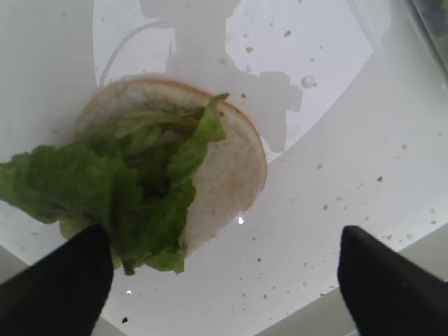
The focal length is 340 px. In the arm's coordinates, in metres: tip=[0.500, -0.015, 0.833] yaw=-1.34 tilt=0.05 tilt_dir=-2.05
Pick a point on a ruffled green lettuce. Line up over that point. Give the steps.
Ruffled green lettuce: at (119, 189)
Going straight down, the gripper lands at: (221, 190)
Offset right in the image ≈ -0.035 m
Offset up in the image ≈ 0.024 m
Image right, in the arm's axes = (cos(yaw), sin(yaw)) = (cos(-1.34), sin(-1.34)) = (0.229, -0.973)
Image up, in the arm's axes = (-sin(yaw), cos(yaw)) = (0.973, 0.229)
Move = offset right × image right + offset up × image up = -0.035 × (0.229, -0.973) + 0.024 × (0.973, 0.229) = (0.015, 0.040) m
Target = tip + move = (0.500, -0.015) + (0.015, 0.040) = (0.515, 0.025) m
Length of the move = √(0.015² + 0.040²) = 0.043 m
Already lined up (within 0.02 m)? 0.043 ≥ 0.02, so no
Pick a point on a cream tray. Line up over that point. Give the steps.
Cream tray: at (336, 140)
Going straight down, the gripper lands at: (221, 190)
Offset right in the image ≈ 0.056 m
Offset up in the image ≈ 0.020 m
Image right, in the arm's axes = (cos(yaw), sin(yaw)) = (cos(-1.34), sin(-1.34)) = (0.229, -0.973)
Image up, in the arm's axes = (-sin(yaw), cos(yaw)) = (0.973, 0.229)
Move = offset right × image right + offset up × image up = 0.056 × (0.229, -0.973) + 0.020 × (0.973, 0.229) = (0.032, -0.050) m
Target = tip + move = (0.500, -0.015) + (0.032, -0.050) = (0.532, -0.065) m
Length of the move = √(0.032² + (-0.050)²) = 0.059 m
Already lined up (within 0.02 m)? 0.059 ≥ 0.02, so no
